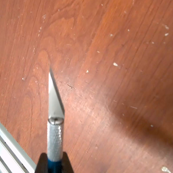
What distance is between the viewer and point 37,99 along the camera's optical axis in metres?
0.182

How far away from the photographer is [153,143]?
0.458 ft

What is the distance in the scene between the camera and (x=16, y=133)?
205 mm

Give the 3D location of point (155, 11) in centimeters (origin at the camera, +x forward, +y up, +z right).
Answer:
(12.8, 5.5, 5.3)

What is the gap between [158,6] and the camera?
0.127m

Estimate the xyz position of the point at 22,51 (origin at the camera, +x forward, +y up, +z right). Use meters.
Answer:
(0.185, 0.044, -0.088)

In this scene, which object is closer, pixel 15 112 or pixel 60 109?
pixel 60 109

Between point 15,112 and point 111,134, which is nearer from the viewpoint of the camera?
point 111,134

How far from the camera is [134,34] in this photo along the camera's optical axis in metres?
0.135

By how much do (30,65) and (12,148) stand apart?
124 millimetres

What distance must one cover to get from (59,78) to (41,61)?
0.033 meters

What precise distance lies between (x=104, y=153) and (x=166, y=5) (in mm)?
131

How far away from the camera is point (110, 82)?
147mm

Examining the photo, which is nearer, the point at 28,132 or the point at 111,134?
the point at 111,134

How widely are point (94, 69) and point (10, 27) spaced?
136 mm

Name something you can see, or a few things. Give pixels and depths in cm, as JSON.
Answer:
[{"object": "blue knife", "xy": [54, 135], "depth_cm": 7.1}]

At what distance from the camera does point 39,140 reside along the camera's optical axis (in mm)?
188

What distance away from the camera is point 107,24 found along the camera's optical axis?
5.57 inches
